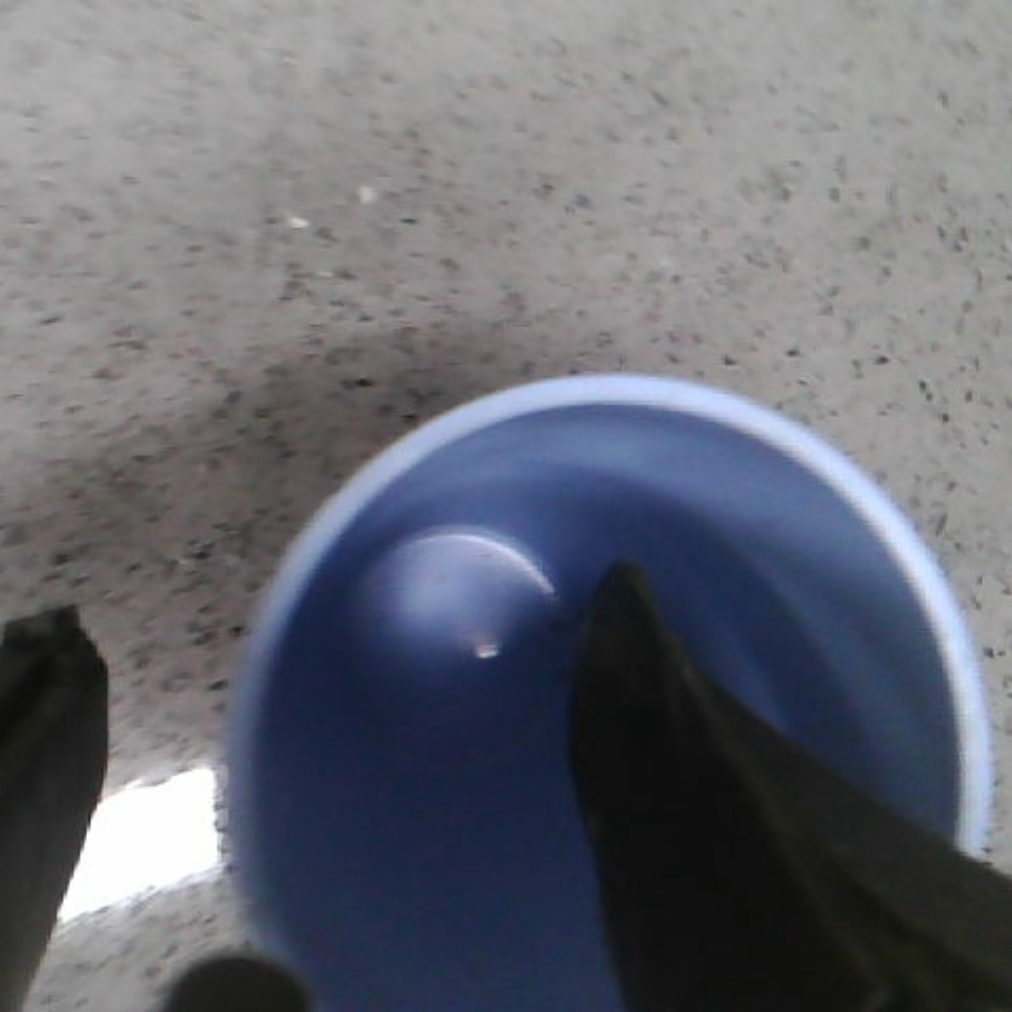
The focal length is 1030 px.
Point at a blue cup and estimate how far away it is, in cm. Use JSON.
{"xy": [429, 791], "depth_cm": 18.8}
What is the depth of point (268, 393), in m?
0.214
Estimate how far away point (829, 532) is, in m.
0.118
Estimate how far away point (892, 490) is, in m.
0.218
